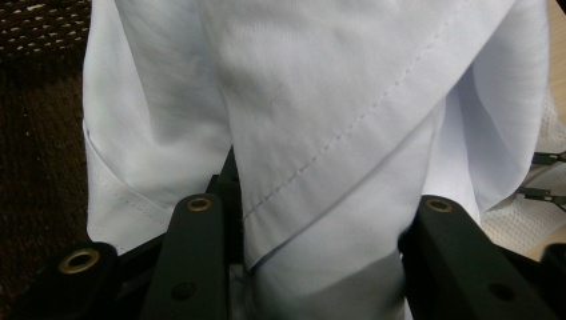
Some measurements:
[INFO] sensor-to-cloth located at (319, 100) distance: 6.0 cm.
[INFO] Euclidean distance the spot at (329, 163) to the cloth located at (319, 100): 1.3 cm.
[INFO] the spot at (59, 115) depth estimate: 31.1 cm.
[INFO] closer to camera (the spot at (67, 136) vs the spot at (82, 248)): The spot at (82, 248).
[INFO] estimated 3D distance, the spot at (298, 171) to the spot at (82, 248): 5.0 cm.
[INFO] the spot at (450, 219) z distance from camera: 7.0 cm.
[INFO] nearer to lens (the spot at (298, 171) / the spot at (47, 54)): The spot at (298, 171).
